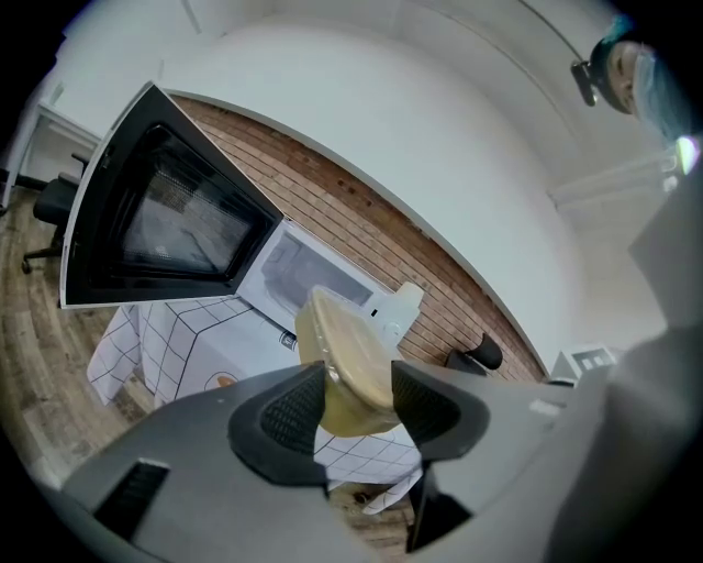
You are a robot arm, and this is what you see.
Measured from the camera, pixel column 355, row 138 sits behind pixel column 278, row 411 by 63.2 centimeters.
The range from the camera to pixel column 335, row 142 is 67.6 centimeters.
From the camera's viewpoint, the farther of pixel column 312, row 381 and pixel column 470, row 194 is pixel column 470, row 194.
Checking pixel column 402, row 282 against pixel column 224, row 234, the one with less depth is pixel column 224, row 234.
